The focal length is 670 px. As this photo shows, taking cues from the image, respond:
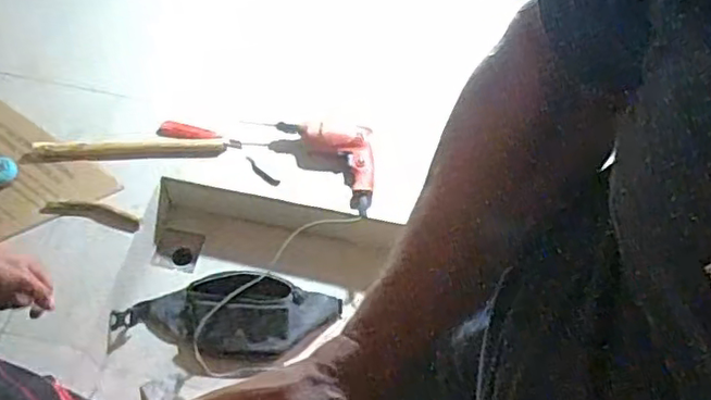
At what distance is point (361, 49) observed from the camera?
2.08 m

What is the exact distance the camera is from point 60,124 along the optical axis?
173.9cm

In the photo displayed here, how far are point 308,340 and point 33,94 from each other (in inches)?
36.32

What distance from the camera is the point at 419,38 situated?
80.27 inches

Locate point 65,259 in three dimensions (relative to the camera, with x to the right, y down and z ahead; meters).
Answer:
(-0.586, 0.120, 1.352)

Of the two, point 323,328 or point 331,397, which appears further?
point 323,328

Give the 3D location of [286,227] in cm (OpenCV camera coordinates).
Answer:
(-15.7, 6.3, 152.5)

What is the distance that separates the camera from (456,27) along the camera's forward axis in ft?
6.54

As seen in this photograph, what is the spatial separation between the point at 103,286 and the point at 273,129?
489 mm

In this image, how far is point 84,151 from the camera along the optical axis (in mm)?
1475

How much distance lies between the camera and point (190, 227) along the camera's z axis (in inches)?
58.24

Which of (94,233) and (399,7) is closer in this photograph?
(94,233)

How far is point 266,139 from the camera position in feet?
4.92

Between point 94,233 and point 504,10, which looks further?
point 504,10

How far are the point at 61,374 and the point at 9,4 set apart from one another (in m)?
0.94

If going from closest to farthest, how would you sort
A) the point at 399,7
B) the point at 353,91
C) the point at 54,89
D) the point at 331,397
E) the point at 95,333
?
the point at 331,397, the point at 95,333, the point at 54,89, the point at 399,7, the point at 353,91

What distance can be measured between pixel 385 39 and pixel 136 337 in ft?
3.73

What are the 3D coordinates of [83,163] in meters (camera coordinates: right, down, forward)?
(-0.600, -0.080, 1.473)

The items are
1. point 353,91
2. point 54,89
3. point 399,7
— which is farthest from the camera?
point 353,91

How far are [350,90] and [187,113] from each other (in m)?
0.54

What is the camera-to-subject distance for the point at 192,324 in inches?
53.75

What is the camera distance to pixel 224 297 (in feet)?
4.52

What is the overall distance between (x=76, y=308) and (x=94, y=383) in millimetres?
156
